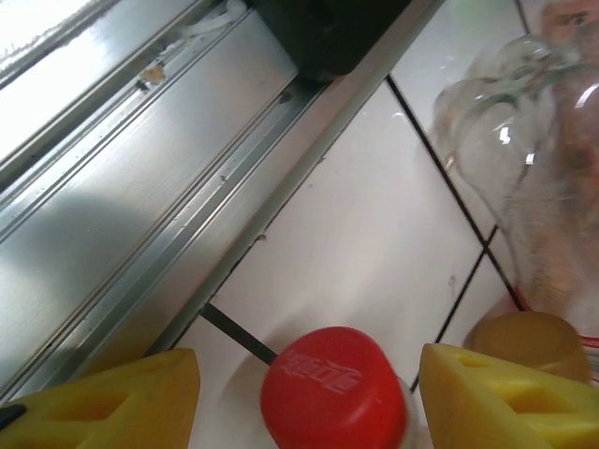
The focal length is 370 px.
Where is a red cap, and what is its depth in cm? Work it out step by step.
Location: (331, 395)
Edge pixels: (262, 388), (400, 388)
Size in pixels = 400 − 262 = 138 px
True size ≈ 3.0 cm
Depth = focal length × true size ÷ size in pixels = 370 × 3.0 ÷ 138 = 8.0 cm
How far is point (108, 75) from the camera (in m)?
0.082
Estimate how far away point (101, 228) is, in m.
0.082
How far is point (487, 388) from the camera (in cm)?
6.7
